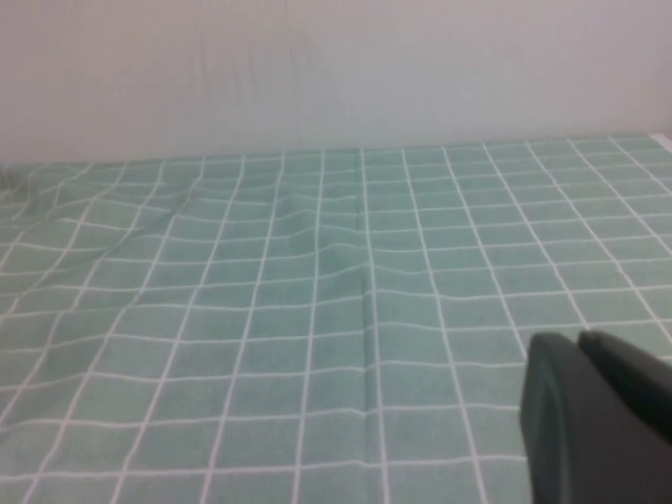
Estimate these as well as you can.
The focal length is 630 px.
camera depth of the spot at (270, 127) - 29.9 in
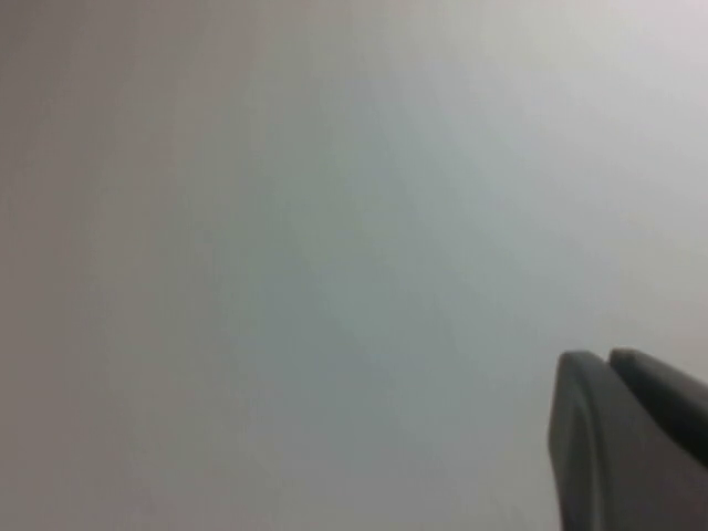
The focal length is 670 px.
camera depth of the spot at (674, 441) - 3.3 in
